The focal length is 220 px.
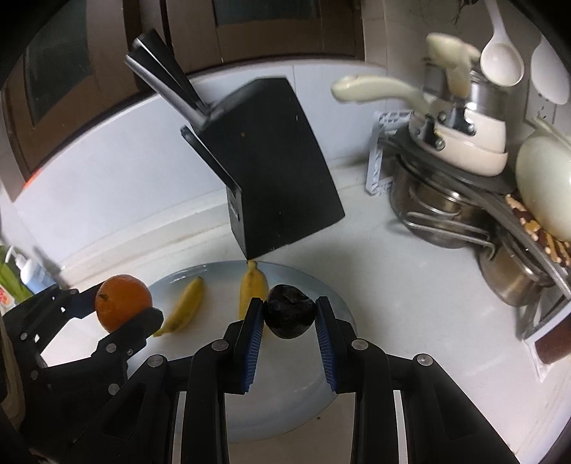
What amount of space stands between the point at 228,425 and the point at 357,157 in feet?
1.549

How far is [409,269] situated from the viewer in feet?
0.927

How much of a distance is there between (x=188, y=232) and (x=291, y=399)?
313mm

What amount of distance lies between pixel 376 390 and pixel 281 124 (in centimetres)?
22.9

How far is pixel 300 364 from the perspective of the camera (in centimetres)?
20.9

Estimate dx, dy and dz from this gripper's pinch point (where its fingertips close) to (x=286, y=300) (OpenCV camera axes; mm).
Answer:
(-2, -7, -14)

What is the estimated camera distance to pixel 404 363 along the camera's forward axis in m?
0.065

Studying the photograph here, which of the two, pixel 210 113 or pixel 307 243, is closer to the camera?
pixel 210 113

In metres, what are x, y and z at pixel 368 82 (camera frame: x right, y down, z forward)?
(0.073, -0.149, 0.151)

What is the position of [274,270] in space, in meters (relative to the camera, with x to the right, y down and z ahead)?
(-0.018, 0.032, 0.278)

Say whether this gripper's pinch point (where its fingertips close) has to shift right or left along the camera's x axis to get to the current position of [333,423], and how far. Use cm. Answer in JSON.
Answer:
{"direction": "right", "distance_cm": 4.4}

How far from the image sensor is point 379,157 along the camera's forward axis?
1.090 ft

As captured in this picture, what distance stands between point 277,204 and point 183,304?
0.568 feet

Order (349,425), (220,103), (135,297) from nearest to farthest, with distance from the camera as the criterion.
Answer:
1. (135,297)
2. (349,425)
3. (220,103)

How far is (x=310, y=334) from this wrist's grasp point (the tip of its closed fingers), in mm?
123

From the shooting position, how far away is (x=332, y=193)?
0.305 m

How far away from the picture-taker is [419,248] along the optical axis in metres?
0.306

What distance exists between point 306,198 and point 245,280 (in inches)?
5.15

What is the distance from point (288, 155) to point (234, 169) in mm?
62

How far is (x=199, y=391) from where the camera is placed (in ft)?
0.165

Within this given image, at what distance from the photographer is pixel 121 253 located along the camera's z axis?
0.333 meters

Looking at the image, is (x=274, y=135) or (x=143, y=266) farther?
(x=143, y=266)

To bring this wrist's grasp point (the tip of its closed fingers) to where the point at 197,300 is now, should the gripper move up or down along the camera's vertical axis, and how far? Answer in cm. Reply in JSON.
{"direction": "down", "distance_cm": 3.4}

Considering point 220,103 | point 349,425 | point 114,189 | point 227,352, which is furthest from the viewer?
point 114,189

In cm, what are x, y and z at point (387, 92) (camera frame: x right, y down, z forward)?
(9.6, -14.9, 16.0)

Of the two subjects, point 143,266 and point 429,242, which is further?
point 143,266

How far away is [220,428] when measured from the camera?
40 mm
